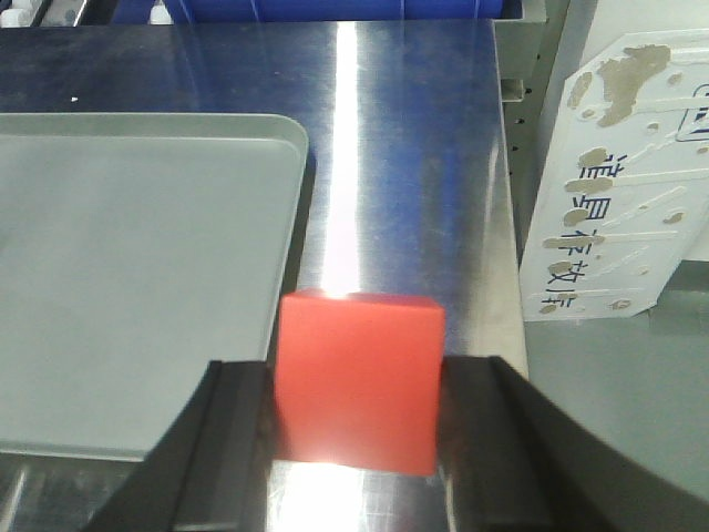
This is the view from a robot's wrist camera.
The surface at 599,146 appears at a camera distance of 79.9 cm.
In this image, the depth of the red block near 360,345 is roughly 10.2 cm.
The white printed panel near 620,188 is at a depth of 86.0 cm.
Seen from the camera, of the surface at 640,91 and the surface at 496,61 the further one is the surface at 640,91.
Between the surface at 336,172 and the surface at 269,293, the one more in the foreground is the surface at 269,293.
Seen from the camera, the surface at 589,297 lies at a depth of 107.6 cm.
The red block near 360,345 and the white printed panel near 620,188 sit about 87.1 cm from each other.
